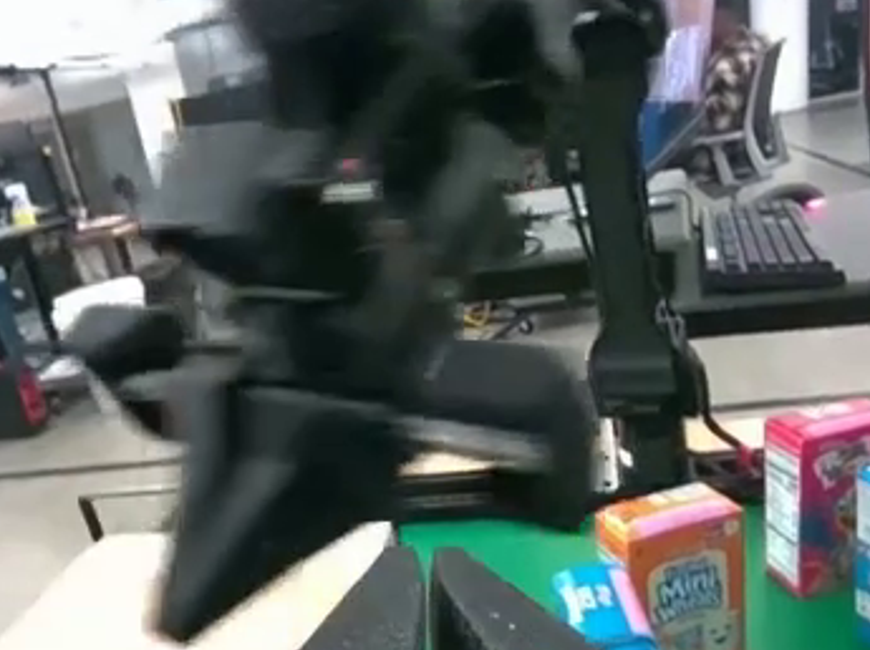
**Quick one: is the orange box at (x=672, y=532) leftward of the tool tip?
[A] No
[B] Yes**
[A]

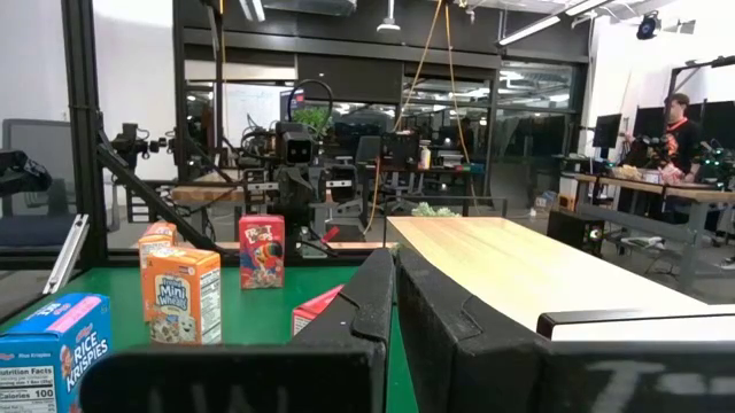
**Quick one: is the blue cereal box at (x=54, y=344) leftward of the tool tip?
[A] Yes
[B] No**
[A]

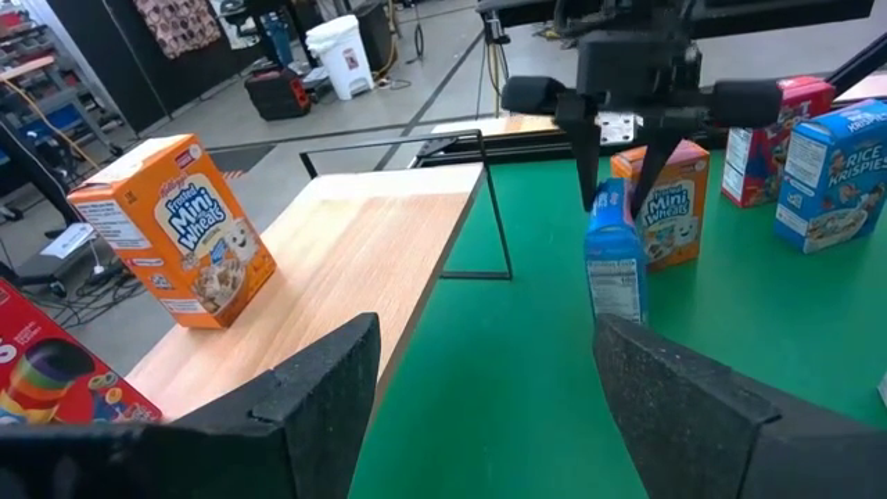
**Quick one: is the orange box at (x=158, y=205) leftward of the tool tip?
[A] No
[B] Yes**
[B]

